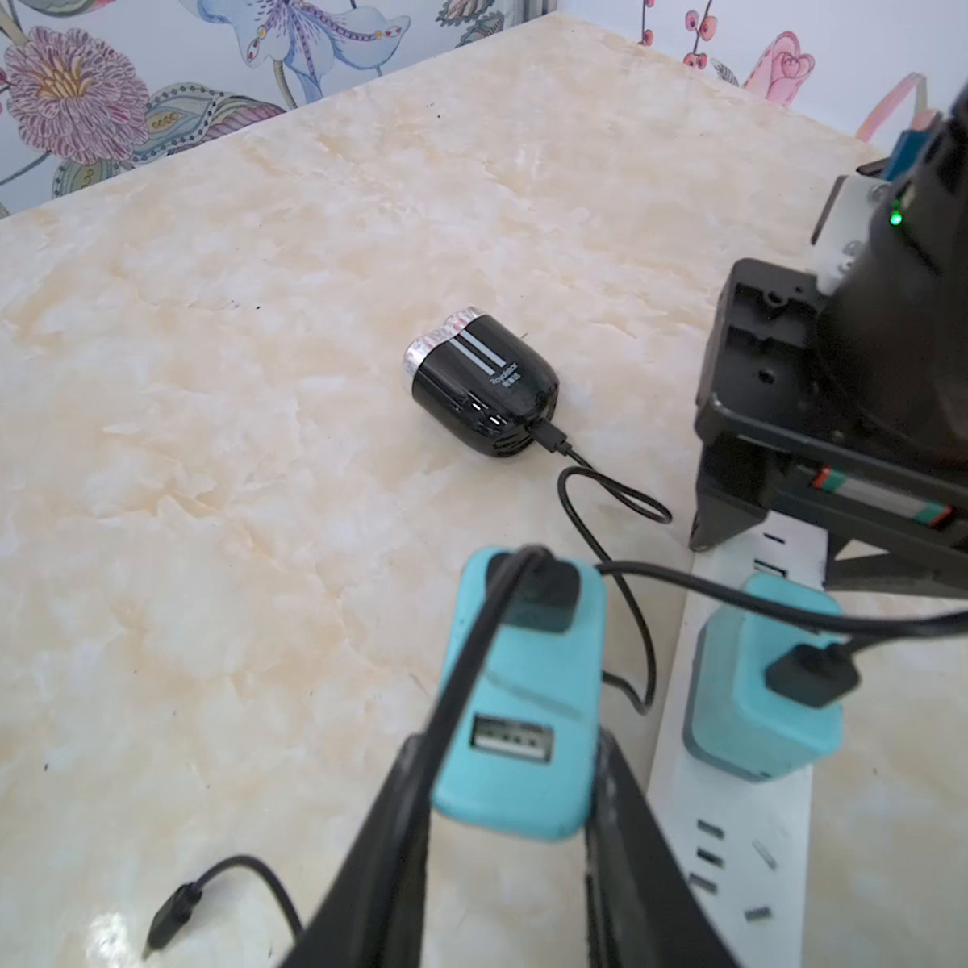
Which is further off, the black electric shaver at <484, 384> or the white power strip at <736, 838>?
black electric shaver

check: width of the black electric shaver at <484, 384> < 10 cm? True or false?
true

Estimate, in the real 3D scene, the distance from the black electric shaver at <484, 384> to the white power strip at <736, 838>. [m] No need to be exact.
0.18

